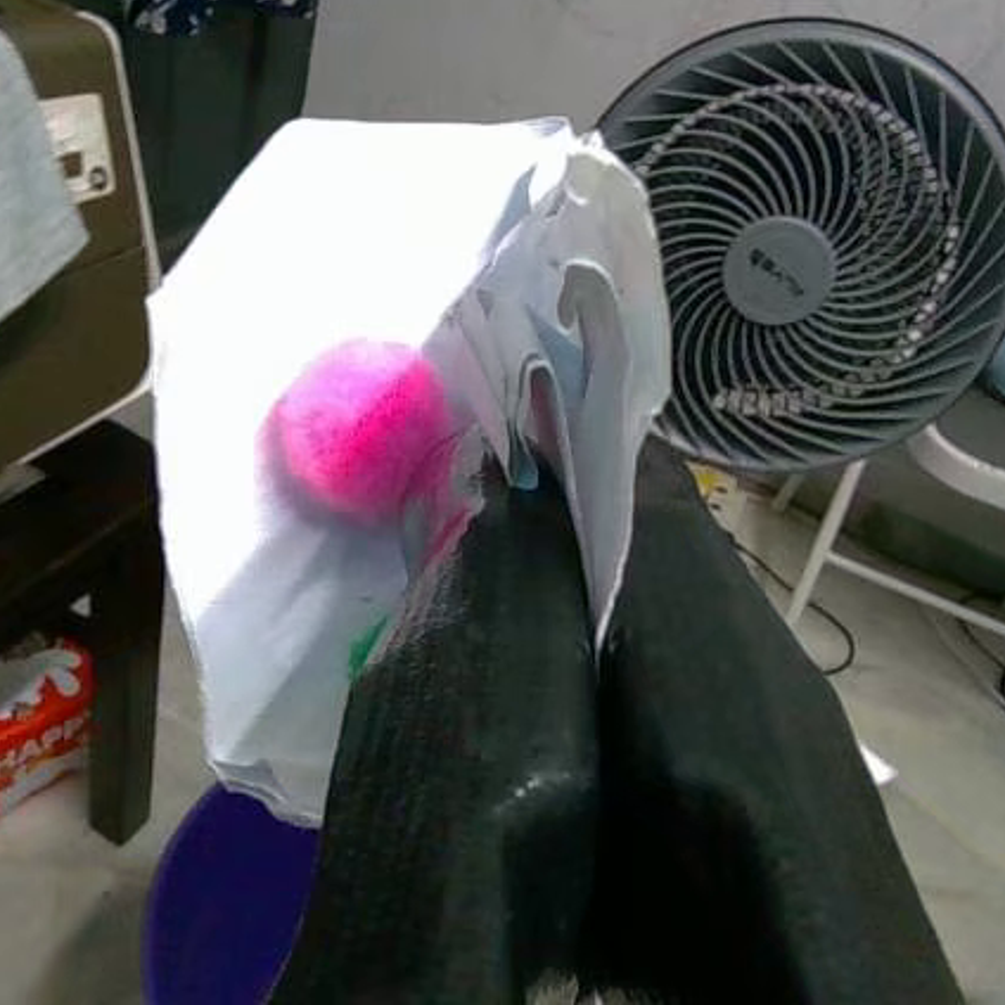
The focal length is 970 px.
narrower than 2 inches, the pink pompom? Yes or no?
Yes.
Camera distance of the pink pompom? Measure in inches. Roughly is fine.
4 inches.
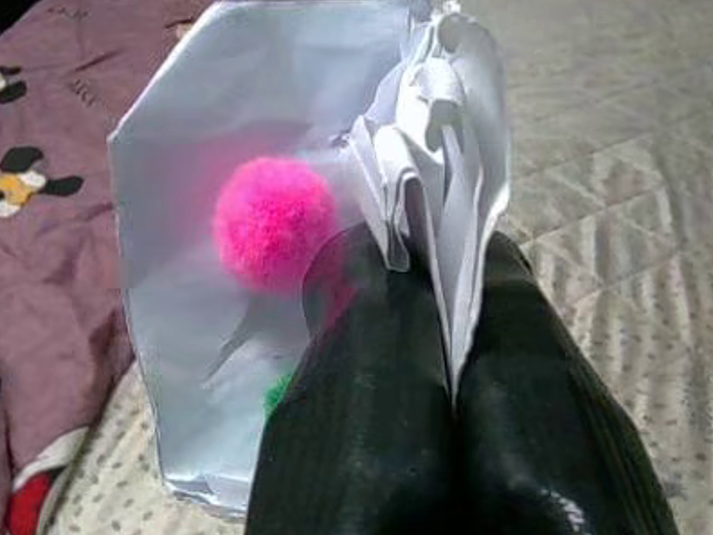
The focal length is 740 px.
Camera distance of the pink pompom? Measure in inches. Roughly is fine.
4 inches.
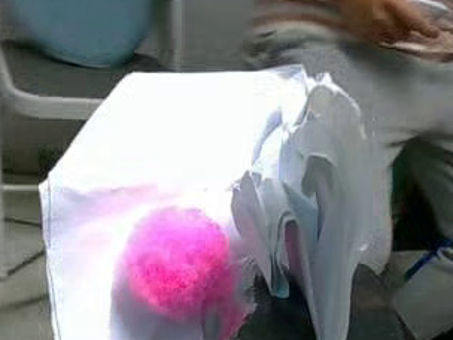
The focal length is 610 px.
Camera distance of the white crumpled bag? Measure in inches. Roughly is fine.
5 inches.
